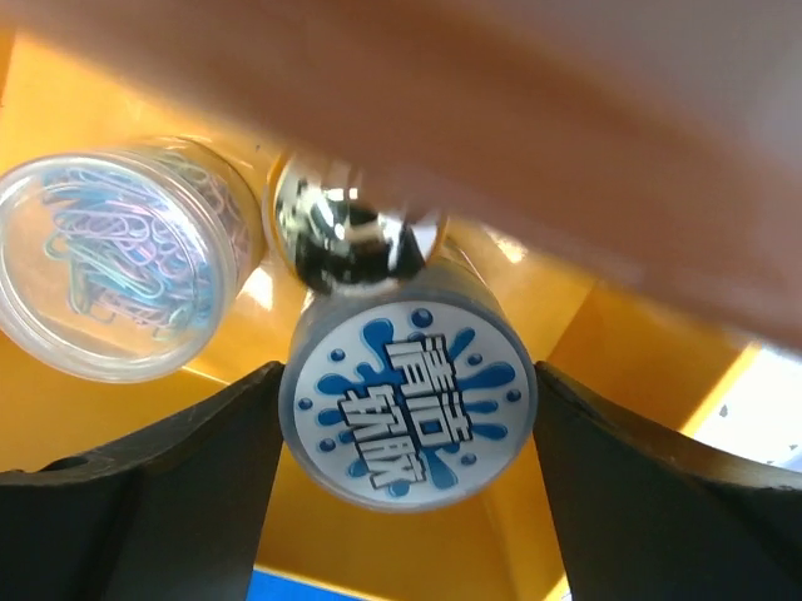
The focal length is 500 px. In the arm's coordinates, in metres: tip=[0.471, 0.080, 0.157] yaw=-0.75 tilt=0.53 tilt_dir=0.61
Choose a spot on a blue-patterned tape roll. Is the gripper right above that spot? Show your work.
Blue-patterned tape roll: at (407, 403)
Going straight down, the gripper lands at: (406, 367)
Error right in the image ≈ -0.003 m
Error up in the image ≈ 0.006 m, ignoring height (the point only appears below the landing spot because of the viewpoint)
Image right, in the arm's axes = (cos(yaw), sin(yaw)) = (cos(-0.75), sin(-0.75)) = (0.732, -0.682)
Image up, in the arm's axes = (-sin(yaw), cos(yaw)) = (0.682, 0.732)
Move = error right * image right + error up * image up = -0.003 * (0.732, -0.682) + 0.006 * (0.682, 0.732) = (0.002, 0.006) m
Target = tip + move = (0.471, 0.080) + (0.002, 0.006) = (0.473, 0.086) m
Distance to move = sqrt(0.002^2 + 0.006^2) = 0.006 m
Lined up (within 0.02 m)? 0.006 < 0.02, so yes
